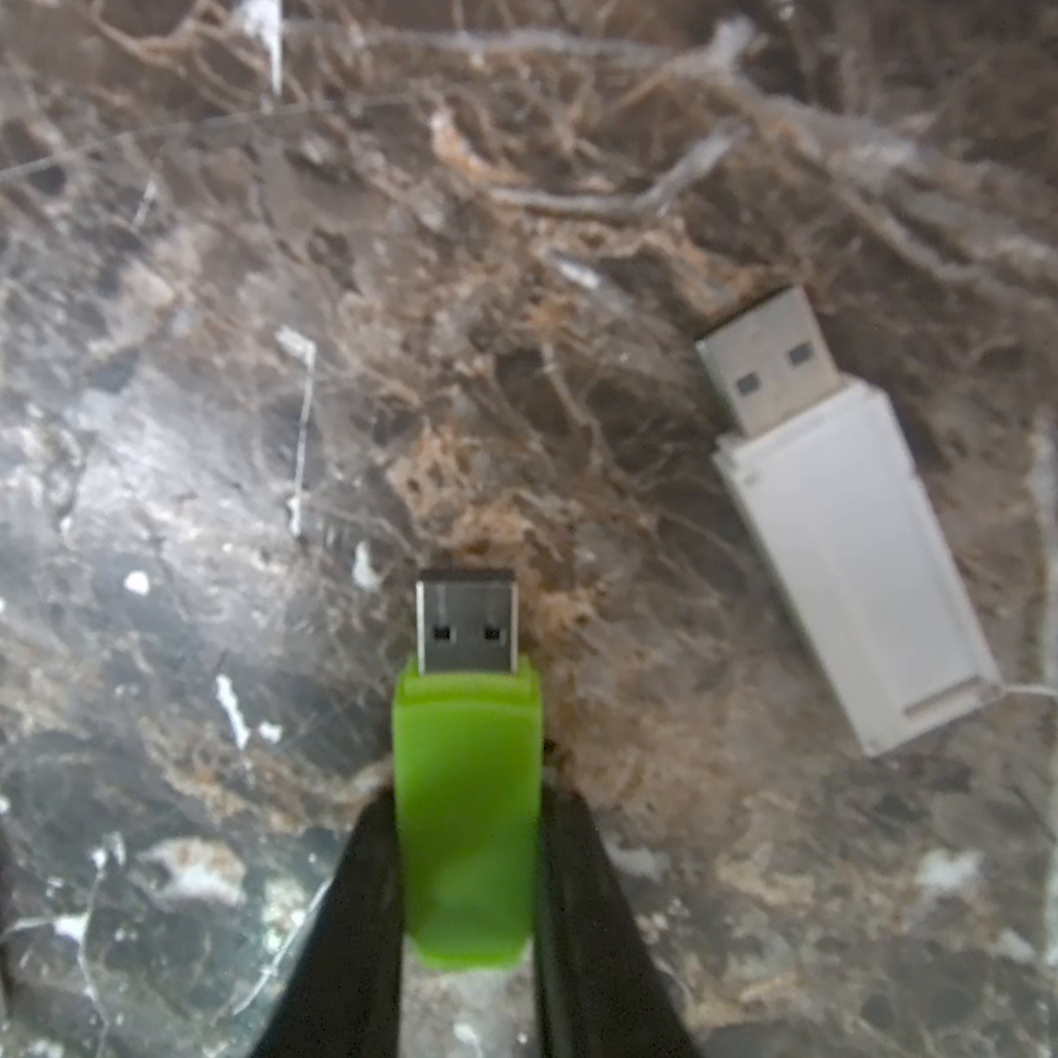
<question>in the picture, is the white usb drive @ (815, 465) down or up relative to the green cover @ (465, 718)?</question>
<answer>up</answer>
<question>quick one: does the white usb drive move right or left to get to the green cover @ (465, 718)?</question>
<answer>left</answer>
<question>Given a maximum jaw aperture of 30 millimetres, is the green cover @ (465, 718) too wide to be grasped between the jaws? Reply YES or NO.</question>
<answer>NO</answer>
